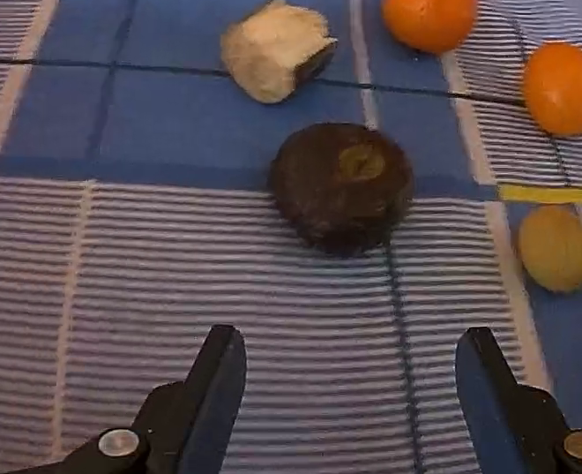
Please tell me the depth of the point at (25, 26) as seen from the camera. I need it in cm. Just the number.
19.0
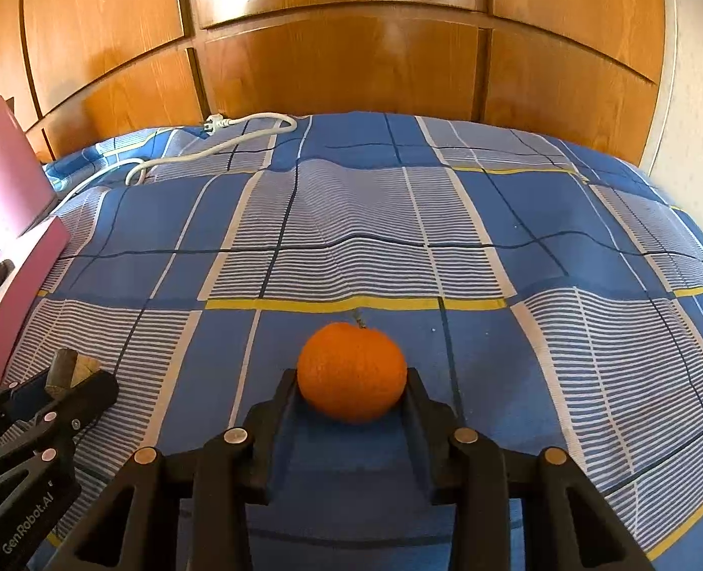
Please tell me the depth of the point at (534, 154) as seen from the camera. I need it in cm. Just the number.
28.5
